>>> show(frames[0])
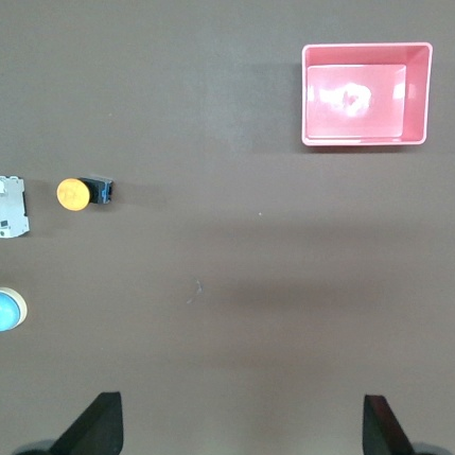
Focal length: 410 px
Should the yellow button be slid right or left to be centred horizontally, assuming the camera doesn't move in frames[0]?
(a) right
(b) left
a
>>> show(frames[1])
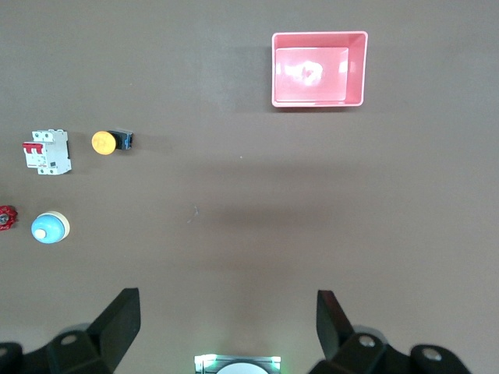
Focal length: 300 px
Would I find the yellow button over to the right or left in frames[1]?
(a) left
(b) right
a
